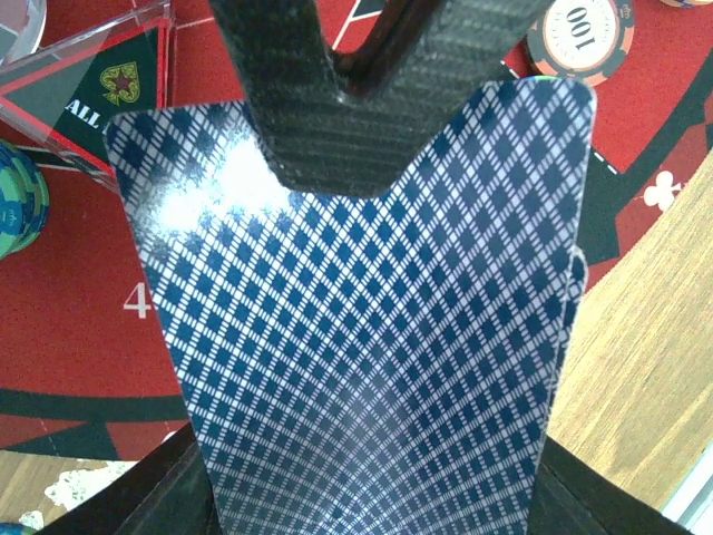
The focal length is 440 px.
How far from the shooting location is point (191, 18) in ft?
0.46

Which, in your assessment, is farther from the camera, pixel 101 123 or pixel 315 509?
pixel 101 123

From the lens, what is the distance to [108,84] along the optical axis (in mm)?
138

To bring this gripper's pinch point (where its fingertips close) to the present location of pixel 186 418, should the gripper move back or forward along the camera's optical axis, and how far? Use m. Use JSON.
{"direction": "forward", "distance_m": 0.070}

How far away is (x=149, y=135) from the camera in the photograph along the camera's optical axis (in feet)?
0.17

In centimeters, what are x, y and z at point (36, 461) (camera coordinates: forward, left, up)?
(16.3, 12.0, -7.2)

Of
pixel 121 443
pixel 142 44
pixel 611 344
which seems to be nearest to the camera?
pixel 142 44

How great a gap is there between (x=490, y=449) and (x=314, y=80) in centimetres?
6.0

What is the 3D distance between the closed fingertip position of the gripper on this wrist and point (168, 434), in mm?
104

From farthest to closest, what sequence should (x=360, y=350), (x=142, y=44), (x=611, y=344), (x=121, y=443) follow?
(x=611, y=344), (x=121, y=443), (x=142, y=44), (x=360, y=350)

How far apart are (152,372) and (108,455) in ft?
0.12

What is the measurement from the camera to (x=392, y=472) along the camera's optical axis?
75 mm

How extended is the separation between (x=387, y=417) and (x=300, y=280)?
27mm

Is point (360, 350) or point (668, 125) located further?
point (668, 125)

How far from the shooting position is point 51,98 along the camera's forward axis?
0.14 metres

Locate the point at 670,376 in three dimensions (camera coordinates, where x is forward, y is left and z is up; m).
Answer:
(0.191, -0.139, -0.046)

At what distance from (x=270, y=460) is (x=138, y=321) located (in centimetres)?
10.6

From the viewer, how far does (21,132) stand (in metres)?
0.14

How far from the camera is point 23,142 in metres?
0.14

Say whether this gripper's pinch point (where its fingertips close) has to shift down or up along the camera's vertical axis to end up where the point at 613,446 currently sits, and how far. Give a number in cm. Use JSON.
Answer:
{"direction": "down", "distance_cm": 4.4}

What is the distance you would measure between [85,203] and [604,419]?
0.22 m

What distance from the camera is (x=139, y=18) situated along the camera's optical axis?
0.449 feet

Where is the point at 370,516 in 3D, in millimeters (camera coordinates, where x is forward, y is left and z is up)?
(80, -3, -45)

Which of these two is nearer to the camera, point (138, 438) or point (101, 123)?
point (101, 123)

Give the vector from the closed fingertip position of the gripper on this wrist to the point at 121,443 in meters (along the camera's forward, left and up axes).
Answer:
(0.069, 0.089, -0.030)

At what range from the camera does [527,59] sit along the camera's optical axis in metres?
0.15

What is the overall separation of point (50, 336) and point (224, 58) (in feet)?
0.38
